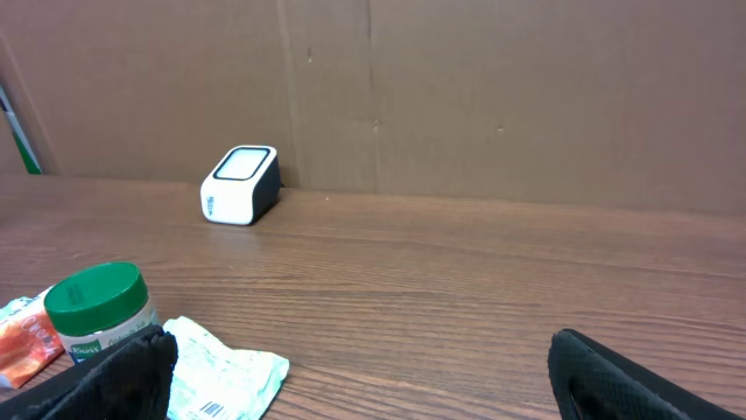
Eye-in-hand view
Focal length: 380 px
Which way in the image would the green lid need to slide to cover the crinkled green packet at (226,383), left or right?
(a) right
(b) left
(a) right
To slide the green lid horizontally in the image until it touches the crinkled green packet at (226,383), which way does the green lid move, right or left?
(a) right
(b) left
(a) right
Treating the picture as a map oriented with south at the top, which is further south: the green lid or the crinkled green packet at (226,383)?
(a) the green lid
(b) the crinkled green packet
(a) the green lid
